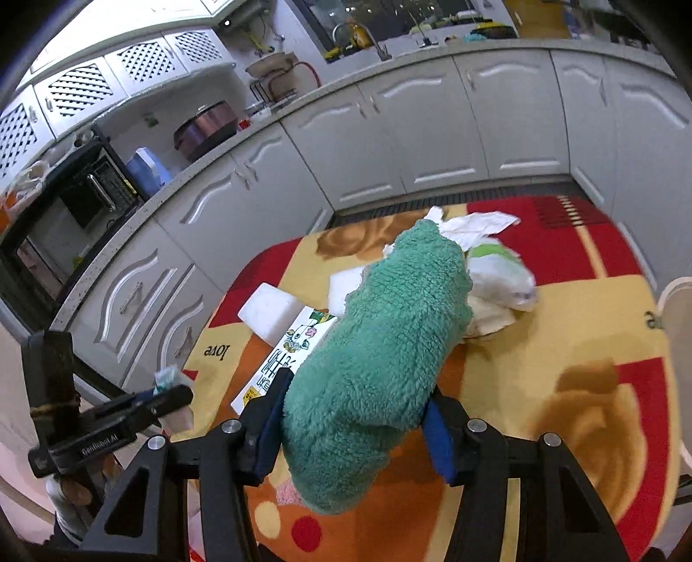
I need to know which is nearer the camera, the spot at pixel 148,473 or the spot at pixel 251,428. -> spot at pixel 148,473
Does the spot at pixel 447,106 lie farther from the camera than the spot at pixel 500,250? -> yes
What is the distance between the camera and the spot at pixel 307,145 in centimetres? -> 116.6
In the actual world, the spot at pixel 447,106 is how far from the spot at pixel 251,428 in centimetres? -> 127.2
